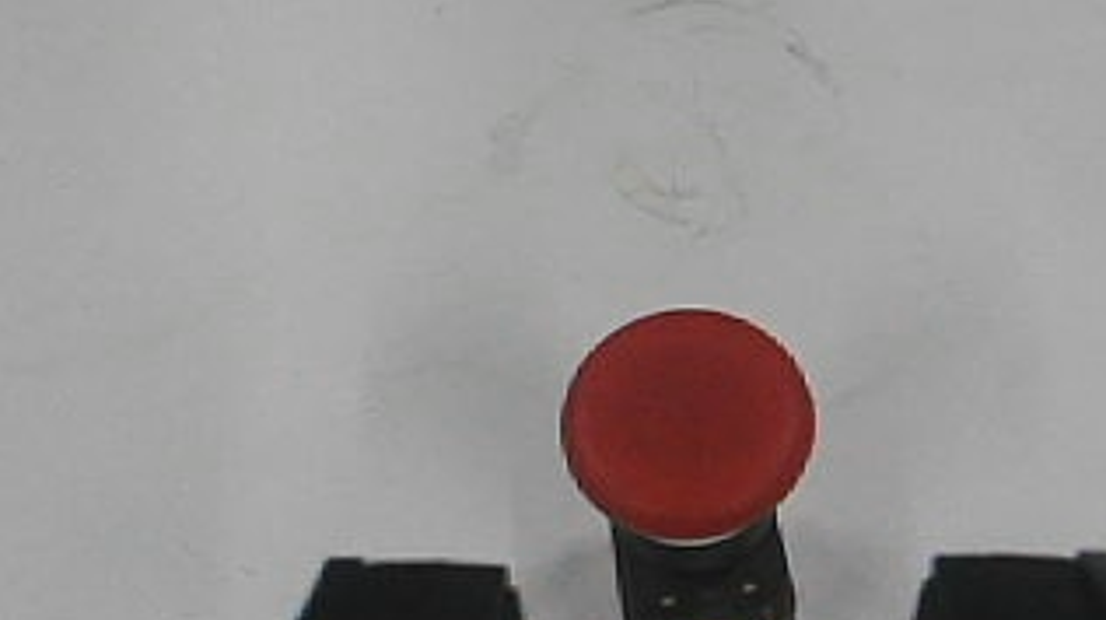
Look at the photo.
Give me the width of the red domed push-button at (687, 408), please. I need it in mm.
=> about 38 millimetres
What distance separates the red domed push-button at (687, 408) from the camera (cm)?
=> about 26.4 centimetres
